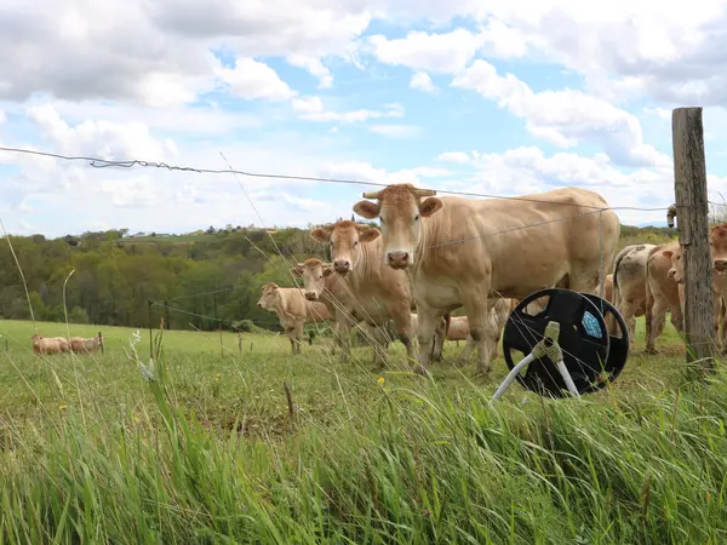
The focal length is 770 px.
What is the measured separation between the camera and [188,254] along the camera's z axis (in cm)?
2040

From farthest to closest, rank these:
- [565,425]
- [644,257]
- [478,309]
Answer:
[644,257] → [478,309] → [565,425]

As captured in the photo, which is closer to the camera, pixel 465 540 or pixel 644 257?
pixel 465 540

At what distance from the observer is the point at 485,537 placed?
284 centimetres

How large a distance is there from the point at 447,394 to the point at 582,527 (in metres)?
1.37

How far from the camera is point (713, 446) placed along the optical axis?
385cm

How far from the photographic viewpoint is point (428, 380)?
14.7ft

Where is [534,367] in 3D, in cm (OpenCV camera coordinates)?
(128, 71, 570)

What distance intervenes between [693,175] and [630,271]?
847cm

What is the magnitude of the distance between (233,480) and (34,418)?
269 cm

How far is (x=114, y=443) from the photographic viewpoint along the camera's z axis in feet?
10.4

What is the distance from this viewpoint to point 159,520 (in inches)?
110

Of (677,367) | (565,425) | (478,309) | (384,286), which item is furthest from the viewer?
(384,286)

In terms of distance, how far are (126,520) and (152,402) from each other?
131 inches

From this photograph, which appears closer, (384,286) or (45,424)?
(45,424)

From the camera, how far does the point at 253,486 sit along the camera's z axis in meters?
3.26

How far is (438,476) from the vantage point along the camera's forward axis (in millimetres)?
3214

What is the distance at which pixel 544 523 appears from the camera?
9.80ft

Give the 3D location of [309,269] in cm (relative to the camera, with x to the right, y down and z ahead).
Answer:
(-91, -5, 1296)

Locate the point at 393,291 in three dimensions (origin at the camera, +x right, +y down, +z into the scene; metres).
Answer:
(0.44, 0.28, 11.42)

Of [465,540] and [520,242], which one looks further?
[520,242]

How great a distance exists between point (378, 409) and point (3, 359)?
33.6ft

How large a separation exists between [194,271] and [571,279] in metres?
16.7
